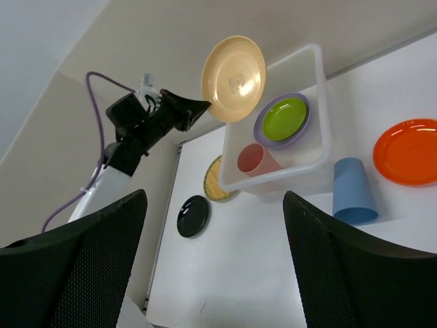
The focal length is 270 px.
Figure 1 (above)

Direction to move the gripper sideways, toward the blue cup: right.
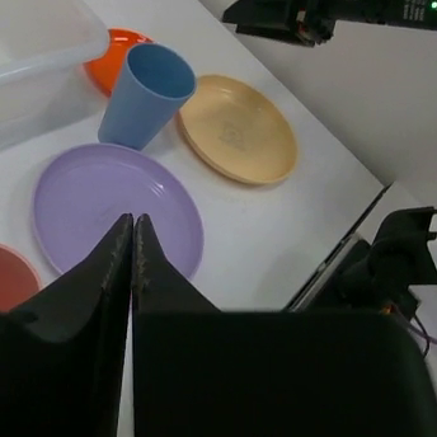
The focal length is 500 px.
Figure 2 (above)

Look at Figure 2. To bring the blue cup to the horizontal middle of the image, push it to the right.
